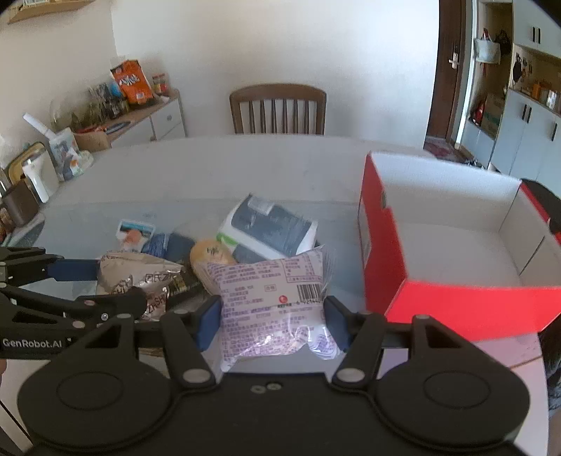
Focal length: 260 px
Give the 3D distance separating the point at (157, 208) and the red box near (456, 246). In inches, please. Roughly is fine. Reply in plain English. ~19 in
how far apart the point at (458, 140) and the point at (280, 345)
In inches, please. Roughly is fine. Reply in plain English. Best guess: 128 in.
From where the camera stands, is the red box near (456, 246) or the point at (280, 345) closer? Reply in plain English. The point at (280, 345) is closest.
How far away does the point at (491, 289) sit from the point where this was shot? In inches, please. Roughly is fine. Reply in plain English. 6 in from the camera.
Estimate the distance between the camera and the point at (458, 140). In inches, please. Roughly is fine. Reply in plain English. It's about 90 in away.
